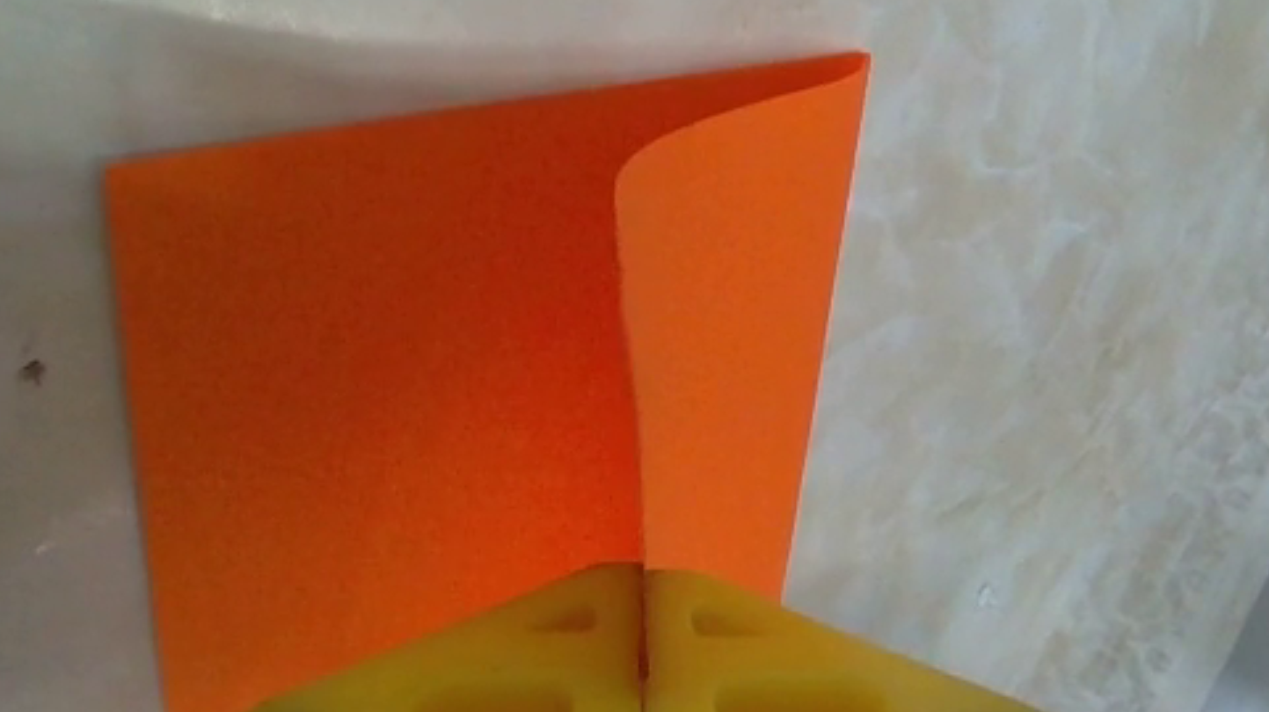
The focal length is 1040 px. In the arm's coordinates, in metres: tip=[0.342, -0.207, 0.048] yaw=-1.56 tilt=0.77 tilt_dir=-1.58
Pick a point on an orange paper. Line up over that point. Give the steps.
Orange paper: pixel (457, 357)
Spot straight below the gripper: (446, 460)
Error right in the image ≈ 0.002 m
Error up in the image ≈ 0.012 m
Image right, in the arm's axes = (cos(yaw), sin(yaw)) = (cos(-1.56), sin(-1.56)) = (0.011, -1.000)
Image up, in the arm's axes = (-sin(yaw), cos(yaw)) = (1.000, 0.011)
Move = error right × image right + error up × image up = 0.002 × (0.011, -1.000) + 0.012 × (1.000, 0.011) = (0.012, -0.002) m
Target = tip + move = (0.342, -0.207) + (0.012, -0.002) = (0.354, -0.209) m
Distance to move = √(0.012² + (-0.002)²) = 0.012 m
Lined up before moving (within 0.02 m)? 0.012 < 0.02, so yes
